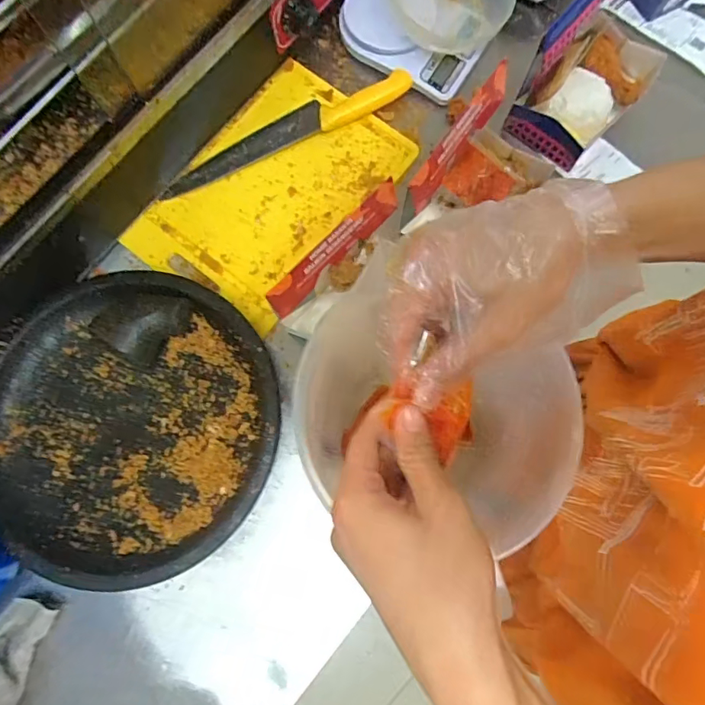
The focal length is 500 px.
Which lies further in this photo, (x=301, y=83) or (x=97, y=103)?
(x=301, y=83)

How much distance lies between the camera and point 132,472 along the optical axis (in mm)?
576

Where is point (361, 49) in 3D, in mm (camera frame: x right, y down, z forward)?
(12, -414, 676)

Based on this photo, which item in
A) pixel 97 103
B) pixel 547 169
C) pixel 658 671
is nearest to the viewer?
pixel 658 671

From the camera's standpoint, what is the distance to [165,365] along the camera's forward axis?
598 millimetres

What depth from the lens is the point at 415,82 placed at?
2.161 feet

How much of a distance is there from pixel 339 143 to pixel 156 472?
473 millimetres

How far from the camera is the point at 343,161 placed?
65.4 centimetres

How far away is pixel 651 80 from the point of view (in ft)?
2.130

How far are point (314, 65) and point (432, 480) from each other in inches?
25.47

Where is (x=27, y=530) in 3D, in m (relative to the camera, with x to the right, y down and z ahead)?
(-0.359, 0.197, 0.547)

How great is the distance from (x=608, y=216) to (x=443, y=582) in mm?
190

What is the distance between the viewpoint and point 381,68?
0.689m

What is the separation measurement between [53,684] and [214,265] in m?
0.516

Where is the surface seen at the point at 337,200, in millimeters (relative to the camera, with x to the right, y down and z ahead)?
(-19, -198, 645)

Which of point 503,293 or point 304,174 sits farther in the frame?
point 304,174

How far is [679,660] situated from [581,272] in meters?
0.180

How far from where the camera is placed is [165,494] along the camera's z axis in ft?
1.856

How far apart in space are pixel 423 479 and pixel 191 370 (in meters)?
0.416

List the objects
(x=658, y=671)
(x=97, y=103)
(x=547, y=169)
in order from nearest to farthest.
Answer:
(x=658, y=671)
(x=97, y=103)
(x=547, y=169)

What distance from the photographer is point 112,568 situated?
53.7 centimetres

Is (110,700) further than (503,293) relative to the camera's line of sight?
Yes

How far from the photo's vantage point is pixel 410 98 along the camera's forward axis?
2.243 feet
